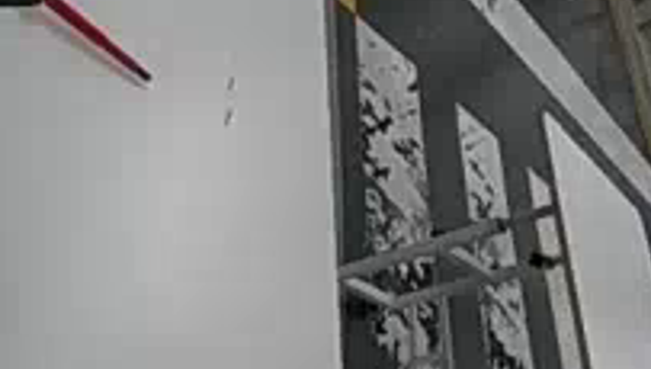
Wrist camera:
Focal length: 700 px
Of the point at x=392, y=104 and the point at x=283, y=158, the camera is closer to the point at x=283, y=158.
The point at x=617, y=245 has a depth from the camera of 5 feet.
Of the point at x=582, y=300 and the point at x=476, y=11, the one sitting further away is the point at x=476, y=11.
Of the point at x=476, y=68 and the point at x=88, y=184, nearest the camera position is the point at x=88, y=184.
The point at x=617, y=245 lies at a distance from the point at x=88, y=184 of about 4 feet.
